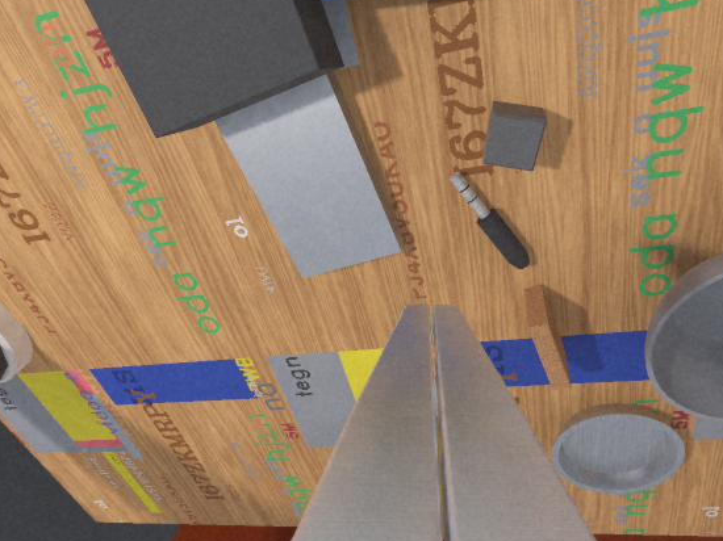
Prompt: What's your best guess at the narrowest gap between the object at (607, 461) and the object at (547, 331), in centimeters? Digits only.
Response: 6

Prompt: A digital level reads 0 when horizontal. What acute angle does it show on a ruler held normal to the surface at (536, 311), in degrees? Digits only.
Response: 0

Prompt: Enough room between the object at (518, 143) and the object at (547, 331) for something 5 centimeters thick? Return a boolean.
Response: true

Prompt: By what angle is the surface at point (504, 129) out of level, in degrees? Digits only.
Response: 0

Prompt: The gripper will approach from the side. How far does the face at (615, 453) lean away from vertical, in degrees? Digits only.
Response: 90

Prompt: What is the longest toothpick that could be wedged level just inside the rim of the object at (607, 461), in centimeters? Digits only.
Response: 8

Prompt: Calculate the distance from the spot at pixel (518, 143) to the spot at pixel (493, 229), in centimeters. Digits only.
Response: 5

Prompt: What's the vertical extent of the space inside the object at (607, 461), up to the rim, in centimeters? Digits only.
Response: 1

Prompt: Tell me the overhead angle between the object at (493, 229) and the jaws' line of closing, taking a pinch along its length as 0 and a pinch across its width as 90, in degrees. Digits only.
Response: 48

